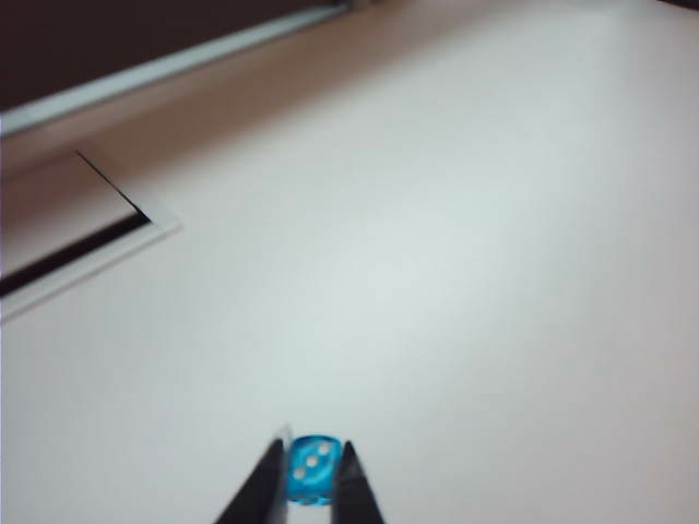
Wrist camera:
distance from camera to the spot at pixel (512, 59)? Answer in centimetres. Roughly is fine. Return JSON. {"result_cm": 46}
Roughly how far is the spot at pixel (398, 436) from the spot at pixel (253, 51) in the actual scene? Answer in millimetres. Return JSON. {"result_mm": 358}
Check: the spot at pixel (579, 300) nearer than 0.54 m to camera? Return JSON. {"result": true}
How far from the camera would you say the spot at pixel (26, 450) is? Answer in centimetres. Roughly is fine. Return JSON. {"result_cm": 20}
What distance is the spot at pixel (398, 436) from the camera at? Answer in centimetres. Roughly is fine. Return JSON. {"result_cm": 22}
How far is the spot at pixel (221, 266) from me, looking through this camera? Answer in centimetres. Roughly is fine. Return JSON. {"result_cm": 27}
